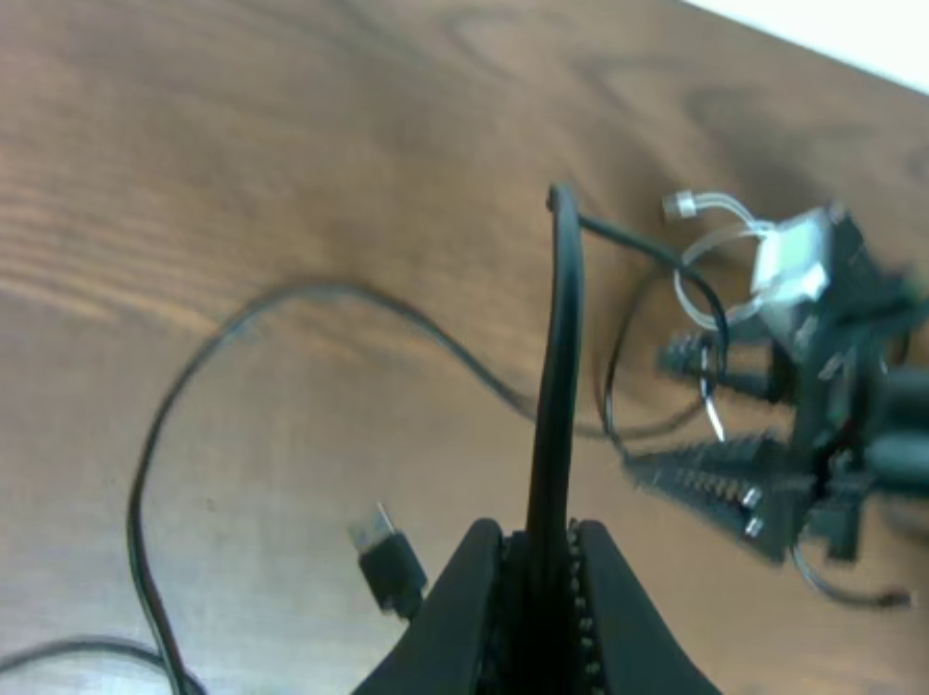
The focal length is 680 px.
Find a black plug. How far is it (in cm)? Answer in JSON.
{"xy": [390, 562], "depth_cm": 38.7}
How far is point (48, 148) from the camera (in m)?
0.37
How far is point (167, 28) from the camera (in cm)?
41.3
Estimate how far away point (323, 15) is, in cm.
45.1
